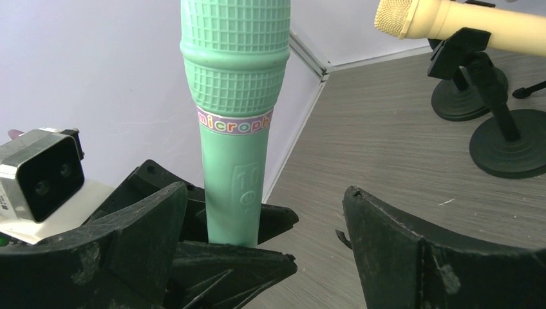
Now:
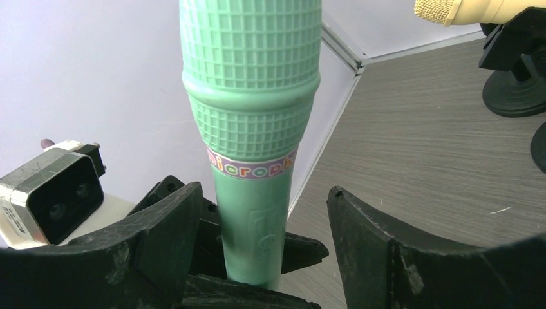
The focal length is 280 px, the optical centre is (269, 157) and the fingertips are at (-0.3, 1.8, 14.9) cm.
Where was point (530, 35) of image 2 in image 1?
[465, 50]
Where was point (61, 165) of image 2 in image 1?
[46, 143]
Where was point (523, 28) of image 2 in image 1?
[460, 44]
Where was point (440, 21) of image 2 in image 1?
[396, 34]
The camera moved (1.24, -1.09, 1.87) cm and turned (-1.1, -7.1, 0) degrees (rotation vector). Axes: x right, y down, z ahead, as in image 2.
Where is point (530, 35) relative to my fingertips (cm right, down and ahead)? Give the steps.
Same point in image 1: (465, 50)
Lens distortion: small
Corrected for the turn = (465, 50) rotated by (1.1, 7.1, 0) degrees = (524, 32)
Parallax in x = 524 − 530 = -6 px, too small to triangulate
Depth by eye ≈ 23.3 cm
Right of the camera ≈ 22.0 cm
Down from the camera ≈ -10.4 cm
From the fingertips = (right, down, depth) − fingertips = (22.0, -10.4, 23.3) − (-0.3, 1.8, 14.9) = (22.3, -12.2, 8.4) cm
Between the fingers? no
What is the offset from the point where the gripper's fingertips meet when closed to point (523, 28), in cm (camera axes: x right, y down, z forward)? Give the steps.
Same point in image 1: (460, 44)
Lens distortion: small
Corrected for the turn = (460, 44) rotated by (1.1, 7.1, 0) degrees = (518, 26)
Parallax in x = 518 − 523 = -5 px, too small to triangulate
Depth by eye ≈ 22.8 cm
Right of the camera ≈ 20.9 cm
Down from the camera ≈ -10.7 cm
From the fingertips = (right, down, depth) − fingertips = (20.9, -10.7, 22.8) − (-0.3, 1.8, 14.9) = (21.2, -12.5, 7.9) cm
Between the fingers? no
